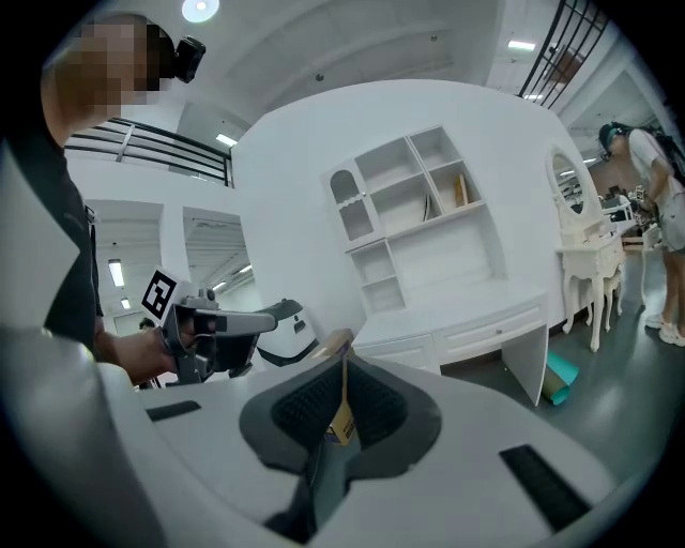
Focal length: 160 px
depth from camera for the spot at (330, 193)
113.2 centimetres

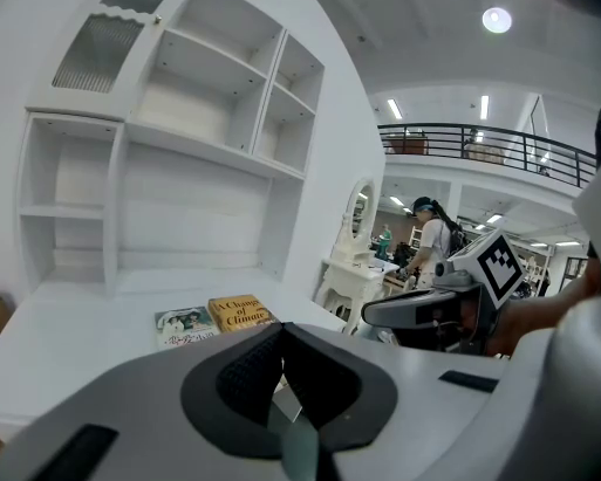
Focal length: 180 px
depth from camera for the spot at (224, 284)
68.0 centimetres

